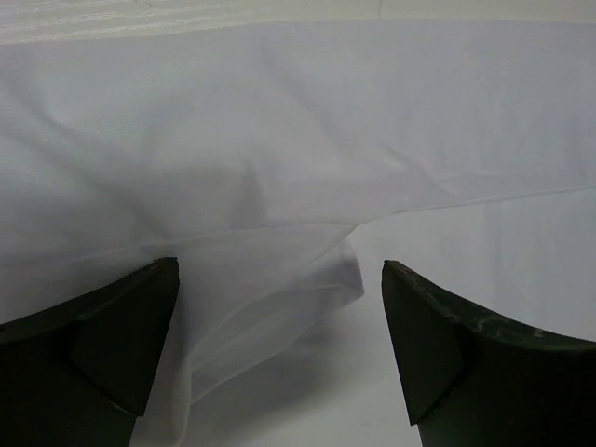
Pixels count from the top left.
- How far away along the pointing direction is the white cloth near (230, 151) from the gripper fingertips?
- 0.046 m
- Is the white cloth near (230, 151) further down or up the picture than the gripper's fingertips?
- up
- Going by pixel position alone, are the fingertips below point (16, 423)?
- no
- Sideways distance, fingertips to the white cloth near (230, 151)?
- left 0.022 m
